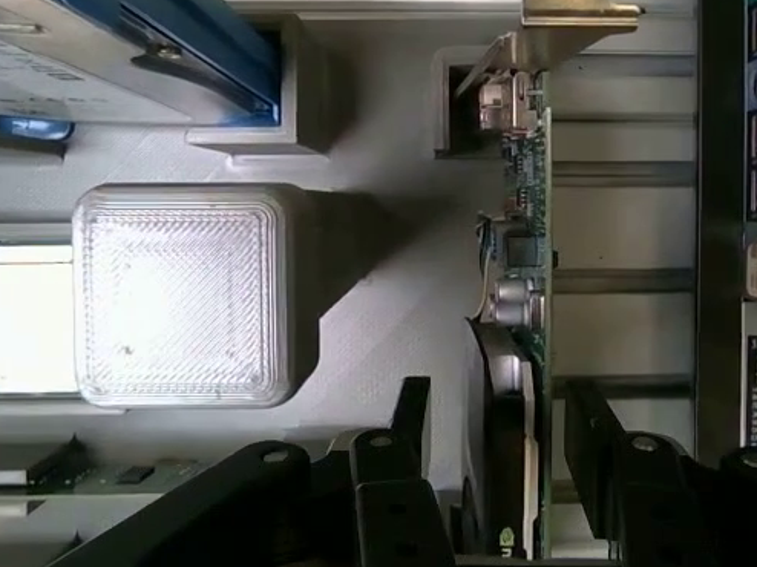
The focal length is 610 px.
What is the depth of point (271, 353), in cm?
7.6
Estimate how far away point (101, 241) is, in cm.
7.5
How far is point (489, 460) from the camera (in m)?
0.140
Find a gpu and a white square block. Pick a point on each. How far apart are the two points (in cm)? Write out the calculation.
Gpu: at (527, 226), depth ≈ 14.9 cm
White square block: at (181, 293), depth ≈ 7.5 cm
Difference across the image ≈ 5.3 cm
Depth difference = 14.9 - 7.5 = 7.4 cm
Distance = sqrt(difference across the image^2 + depth difference^2) = sqrt(5.3^2 + 7.4^2) = 9.1 cm
